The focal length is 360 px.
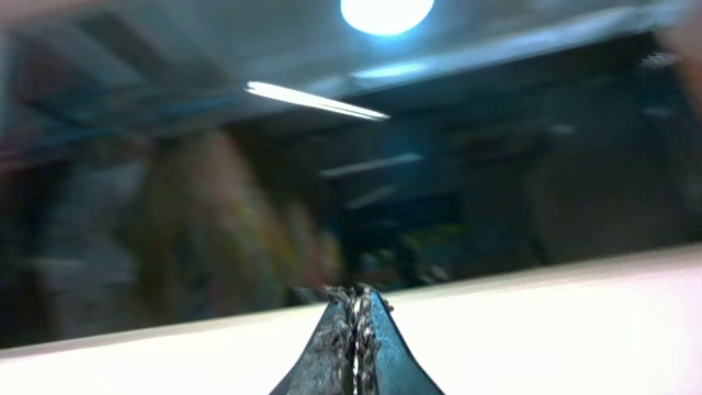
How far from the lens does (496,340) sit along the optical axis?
1.919ft

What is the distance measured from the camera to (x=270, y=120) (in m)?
0.858

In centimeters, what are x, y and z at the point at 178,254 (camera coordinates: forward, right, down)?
(80.6, -38.5, 13.2)

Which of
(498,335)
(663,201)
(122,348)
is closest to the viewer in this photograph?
(498,335)

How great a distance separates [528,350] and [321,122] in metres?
0.619

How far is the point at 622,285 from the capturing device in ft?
1.929

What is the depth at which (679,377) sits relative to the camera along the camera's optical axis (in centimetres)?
52.0

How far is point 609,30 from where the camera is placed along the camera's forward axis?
780mm

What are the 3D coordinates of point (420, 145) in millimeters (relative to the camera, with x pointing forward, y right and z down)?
(812, 166, -115)

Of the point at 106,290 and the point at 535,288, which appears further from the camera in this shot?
the point at 106,290

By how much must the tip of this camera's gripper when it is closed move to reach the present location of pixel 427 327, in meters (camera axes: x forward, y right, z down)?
(0.517, 0.137, 0.192)

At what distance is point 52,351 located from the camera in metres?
0.730

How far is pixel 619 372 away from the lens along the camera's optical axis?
1.768ft

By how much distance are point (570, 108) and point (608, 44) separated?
0.513 ft

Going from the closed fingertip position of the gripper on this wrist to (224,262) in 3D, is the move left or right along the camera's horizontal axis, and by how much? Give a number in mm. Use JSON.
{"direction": "left", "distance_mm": 272}

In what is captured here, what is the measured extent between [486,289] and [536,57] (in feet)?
1.780

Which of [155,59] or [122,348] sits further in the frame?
[155,59]

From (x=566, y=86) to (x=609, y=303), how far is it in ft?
1.627

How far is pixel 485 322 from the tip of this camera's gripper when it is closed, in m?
0.586

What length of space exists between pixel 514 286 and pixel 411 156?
343 mm

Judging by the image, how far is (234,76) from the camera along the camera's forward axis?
0.871m

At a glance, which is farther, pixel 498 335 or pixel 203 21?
pixel 203 21

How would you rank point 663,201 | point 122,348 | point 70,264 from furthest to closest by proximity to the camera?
1. point 70,264
2. point 663,201
3. point 122,348

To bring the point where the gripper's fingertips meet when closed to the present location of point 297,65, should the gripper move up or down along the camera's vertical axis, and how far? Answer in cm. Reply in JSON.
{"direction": "up", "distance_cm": 34.1}

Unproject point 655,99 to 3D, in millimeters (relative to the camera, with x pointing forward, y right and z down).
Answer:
(790, 690, -217)

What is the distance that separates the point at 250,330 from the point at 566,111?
82.2 centimetres

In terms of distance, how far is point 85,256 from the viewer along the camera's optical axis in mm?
846
